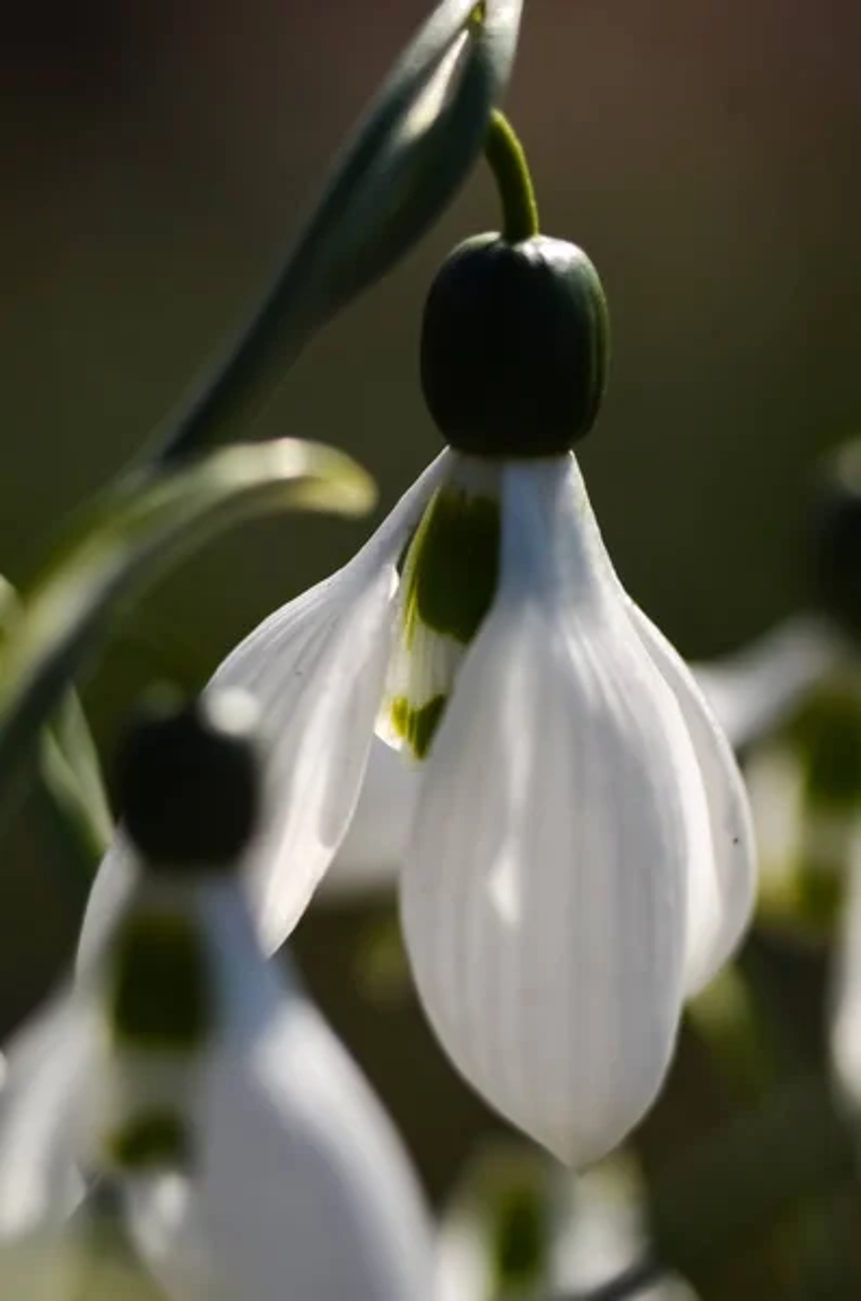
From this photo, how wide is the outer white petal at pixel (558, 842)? 1.0 cm
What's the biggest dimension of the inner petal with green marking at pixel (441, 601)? 1.0 cm
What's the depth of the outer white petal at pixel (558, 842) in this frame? 14.2 cm
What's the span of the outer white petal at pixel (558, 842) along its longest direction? 2.3 cm
